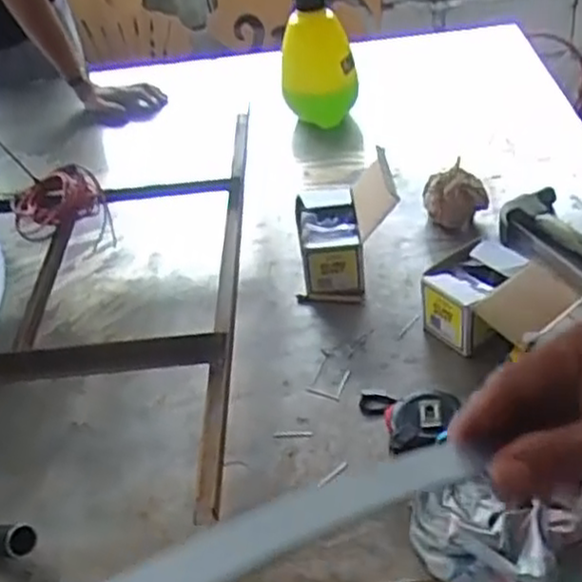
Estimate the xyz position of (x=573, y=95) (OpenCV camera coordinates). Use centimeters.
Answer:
(80.0, -55.3, 209.9)

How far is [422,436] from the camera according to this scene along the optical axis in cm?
76.3

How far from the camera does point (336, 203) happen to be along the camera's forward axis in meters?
1.032

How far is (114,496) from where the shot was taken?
2.580 ft

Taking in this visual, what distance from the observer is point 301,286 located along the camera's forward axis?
3.315 feet

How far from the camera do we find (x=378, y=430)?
83.4 cm

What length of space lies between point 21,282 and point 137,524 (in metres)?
0.471

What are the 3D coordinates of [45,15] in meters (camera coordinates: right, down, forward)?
(-0.443, -0.498, 1.411)

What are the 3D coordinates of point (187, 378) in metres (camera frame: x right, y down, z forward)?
(-0.122, 0.104, 0.910)

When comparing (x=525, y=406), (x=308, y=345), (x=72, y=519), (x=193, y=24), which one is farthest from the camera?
(x=193, y=24)

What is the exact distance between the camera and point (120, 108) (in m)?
1.408

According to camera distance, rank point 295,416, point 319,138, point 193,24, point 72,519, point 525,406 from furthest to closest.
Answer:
point 193,24, point 319,138, point 295,416, point 72,519, point 525,406

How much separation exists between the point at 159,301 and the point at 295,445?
1.020 ft

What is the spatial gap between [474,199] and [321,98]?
0.374 m

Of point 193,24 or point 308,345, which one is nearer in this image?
point 308,345

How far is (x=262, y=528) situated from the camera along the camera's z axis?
266 millimetres

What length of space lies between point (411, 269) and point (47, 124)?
92.6 cm

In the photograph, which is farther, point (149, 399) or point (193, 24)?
point (193, 24)

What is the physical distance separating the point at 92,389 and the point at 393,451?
0.368 meters

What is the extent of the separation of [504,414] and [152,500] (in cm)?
53.4

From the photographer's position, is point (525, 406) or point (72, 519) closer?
point (525, 406)

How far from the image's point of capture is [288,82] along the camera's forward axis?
1.299 meters

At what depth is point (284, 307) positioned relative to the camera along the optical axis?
1.006 metres
